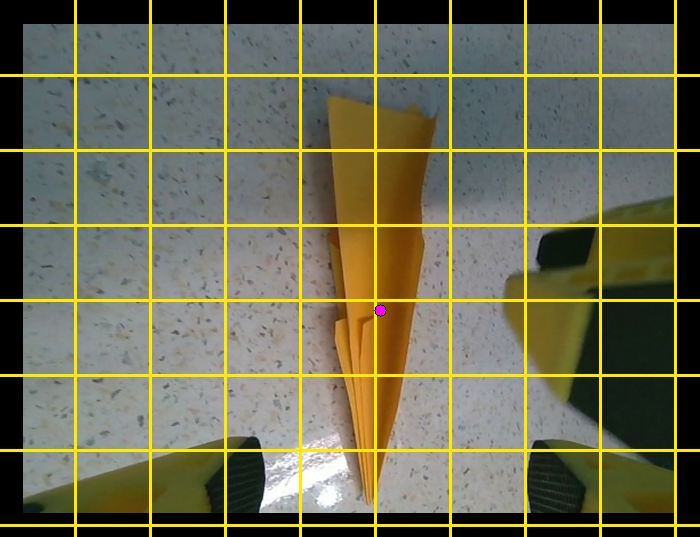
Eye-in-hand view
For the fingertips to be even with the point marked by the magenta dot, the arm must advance 13 centimeters.
